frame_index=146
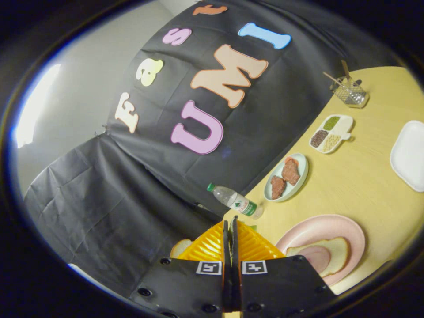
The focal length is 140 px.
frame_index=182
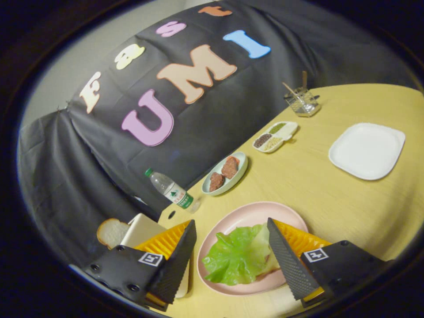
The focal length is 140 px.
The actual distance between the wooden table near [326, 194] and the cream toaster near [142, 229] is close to 35.6 centimetres.
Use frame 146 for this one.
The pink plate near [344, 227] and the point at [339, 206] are 6.8 centimetres apart.
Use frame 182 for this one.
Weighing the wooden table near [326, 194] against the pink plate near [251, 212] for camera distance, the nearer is the wooden table.
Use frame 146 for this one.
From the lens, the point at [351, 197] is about 17.9 centimetres away.
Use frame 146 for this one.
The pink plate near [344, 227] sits 14.5 centimetres from the camera.
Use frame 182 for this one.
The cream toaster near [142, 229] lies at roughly 24.3 centimetres from the camera.
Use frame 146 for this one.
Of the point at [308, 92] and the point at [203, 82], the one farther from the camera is the point at [203, 82].
